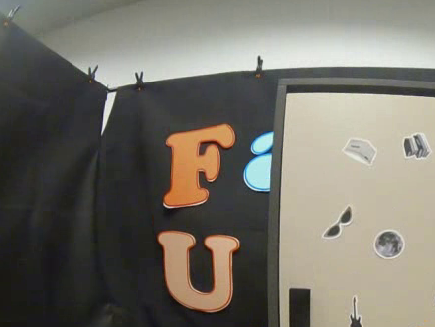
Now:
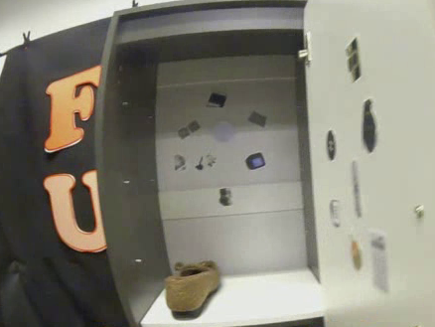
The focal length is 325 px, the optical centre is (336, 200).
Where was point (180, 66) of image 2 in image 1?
hidden
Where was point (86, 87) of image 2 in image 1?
[212, 147]
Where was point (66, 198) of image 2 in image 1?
[182, 255]
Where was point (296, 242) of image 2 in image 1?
hidden
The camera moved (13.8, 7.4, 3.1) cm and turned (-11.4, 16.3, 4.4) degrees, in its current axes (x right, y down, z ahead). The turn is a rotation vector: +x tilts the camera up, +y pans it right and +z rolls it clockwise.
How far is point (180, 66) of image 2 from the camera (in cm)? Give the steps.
In image 1: hidden, so can't triangulate
Estimated depth ≈ 66.4 cm
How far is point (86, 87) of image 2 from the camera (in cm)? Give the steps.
In image 1: (212, 147)
Lens distortion: too large to triangulate
Estimated depth ≈ 75.8 cm
